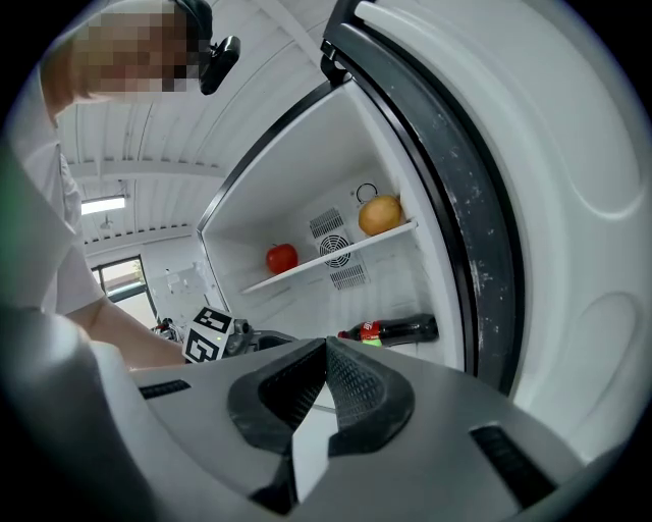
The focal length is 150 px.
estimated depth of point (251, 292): 33.7 cm.
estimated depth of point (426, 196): 10.1 cm.
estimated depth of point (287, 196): 30.0 cm.
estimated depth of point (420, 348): 26.8 cm.
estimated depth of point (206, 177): 165.3 cm.
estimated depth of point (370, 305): 36.6 cm.
